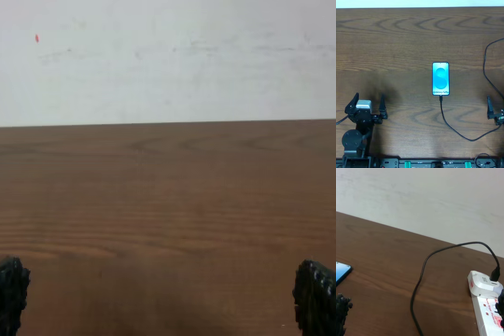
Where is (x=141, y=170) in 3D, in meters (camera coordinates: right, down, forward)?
(-0.041, 0.004, 0.460)

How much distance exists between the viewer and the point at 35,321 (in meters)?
0.25

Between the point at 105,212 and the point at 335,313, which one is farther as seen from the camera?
the point at 105,212

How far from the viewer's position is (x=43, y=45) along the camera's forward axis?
0.54 m

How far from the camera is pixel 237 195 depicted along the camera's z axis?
40.6 centimetres

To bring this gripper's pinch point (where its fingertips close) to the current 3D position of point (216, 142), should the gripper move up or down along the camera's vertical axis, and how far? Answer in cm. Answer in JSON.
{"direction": "up", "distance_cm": 7.9}

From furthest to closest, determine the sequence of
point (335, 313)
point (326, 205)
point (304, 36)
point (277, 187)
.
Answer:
point (304, 36)
point (277, 187)
point (326, 205)
point (335, 313)

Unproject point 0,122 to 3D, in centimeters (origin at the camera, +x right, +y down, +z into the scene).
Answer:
(-33.9, -9.1, 60.5)

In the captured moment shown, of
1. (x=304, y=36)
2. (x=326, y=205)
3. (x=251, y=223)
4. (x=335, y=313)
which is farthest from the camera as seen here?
(x=304, y=36)

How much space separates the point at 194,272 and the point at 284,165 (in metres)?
0.25

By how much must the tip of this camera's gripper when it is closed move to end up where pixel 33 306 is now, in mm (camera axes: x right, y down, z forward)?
(-116, 88, 168)

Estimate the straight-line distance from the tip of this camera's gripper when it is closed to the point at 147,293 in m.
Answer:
0.20

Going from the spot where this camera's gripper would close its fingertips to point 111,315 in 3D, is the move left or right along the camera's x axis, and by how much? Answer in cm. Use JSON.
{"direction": "left", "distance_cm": 4.6}

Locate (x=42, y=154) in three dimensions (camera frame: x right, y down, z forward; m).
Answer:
(-0.209, -0.022, 0.501)

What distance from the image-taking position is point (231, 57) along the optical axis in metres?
0.56

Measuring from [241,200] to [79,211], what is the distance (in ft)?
0.68

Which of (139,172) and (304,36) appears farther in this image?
(304,36)

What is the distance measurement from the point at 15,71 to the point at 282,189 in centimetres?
50.9

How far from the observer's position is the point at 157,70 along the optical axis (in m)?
0.57

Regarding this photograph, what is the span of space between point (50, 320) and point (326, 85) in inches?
23.98

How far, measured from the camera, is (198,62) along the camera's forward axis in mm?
565

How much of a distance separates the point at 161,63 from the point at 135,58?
47 millimetres

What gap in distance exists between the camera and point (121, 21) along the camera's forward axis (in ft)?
1.73

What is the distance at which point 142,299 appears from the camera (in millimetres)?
270

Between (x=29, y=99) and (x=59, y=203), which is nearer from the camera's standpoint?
(x=59, y=203)

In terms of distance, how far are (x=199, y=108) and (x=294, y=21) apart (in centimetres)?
22.6

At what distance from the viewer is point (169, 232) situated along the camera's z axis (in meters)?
0.34
